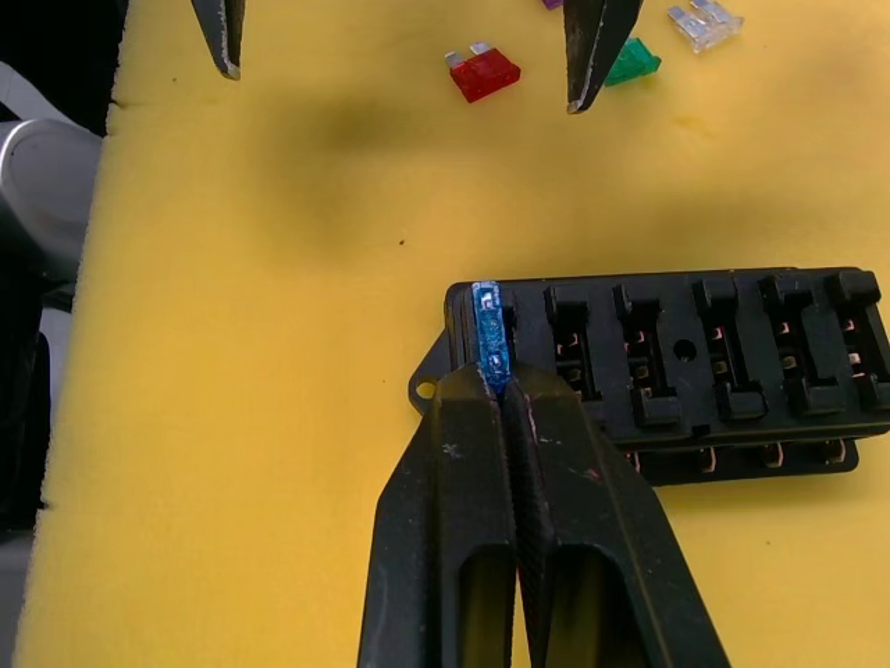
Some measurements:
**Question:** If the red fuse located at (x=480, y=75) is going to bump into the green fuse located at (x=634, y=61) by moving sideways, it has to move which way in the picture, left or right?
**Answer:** Right.

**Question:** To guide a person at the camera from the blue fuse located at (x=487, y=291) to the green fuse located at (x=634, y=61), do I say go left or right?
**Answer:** Right.

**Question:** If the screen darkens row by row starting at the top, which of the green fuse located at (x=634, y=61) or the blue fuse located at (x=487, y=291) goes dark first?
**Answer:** The green fuse.

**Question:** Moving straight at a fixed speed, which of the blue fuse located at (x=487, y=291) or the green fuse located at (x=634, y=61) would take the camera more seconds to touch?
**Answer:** The green fuse.

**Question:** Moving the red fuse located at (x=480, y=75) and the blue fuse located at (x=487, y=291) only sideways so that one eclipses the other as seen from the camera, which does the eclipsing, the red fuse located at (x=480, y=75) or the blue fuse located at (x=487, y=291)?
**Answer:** The blue fuse.

